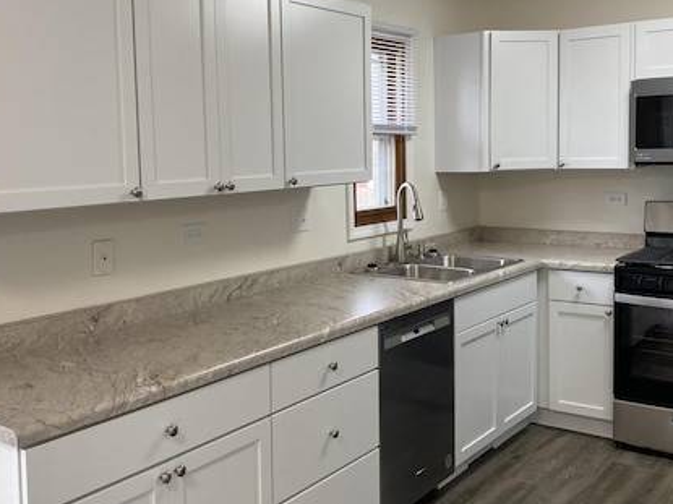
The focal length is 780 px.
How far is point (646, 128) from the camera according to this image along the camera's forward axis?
3.87 metres

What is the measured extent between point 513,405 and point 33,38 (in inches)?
111

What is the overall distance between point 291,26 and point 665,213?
2.41 metres

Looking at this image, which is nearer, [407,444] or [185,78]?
[185,78]

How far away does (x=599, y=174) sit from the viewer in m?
4.40

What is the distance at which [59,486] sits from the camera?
1.74 m

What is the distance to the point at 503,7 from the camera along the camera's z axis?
4.61 metres

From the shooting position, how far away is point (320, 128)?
9.74ft

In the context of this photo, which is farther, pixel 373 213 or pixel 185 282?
pixel 373 213

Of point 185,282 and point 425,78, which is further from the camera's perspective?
point 425,78

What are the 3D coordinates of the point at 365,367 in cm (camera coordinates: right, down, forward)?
(10, 40, 274)

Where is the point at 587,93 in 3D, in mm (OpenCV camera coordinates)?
(1313, -832, 4059)

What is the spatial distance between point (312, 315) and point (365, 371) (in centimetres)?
27

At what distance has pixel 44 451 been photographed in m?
1.69

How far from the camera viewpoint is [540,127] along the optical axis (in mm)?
4182

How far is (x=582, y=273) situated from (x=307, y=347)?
1947 millimetres

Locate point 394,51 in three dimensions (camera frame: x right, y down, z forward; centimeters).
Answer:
(30, -103, 394)

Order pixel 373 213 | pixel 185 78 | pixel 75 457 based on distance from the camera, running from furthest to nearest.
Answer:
pixel 373 213 → pixel 185 78 → pixel 75 457

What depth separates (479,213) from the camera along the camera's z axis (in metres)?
4.88

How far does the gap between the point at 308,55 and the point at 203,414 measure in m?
1.43

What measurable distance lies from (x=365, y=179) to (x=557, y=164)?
56.4 inches

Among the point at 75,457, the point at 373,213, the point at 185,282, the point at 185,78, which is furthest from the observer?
the point at 373,213

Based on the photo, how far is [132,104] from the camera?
7.29ft
